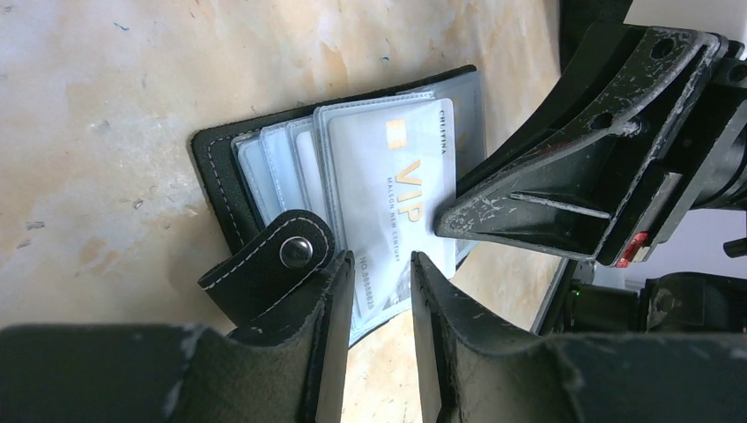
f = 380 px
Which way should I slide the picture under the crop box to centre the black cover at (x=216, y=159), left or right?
Right.
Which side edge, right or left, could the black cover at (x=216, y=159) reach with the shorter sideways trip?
Left.
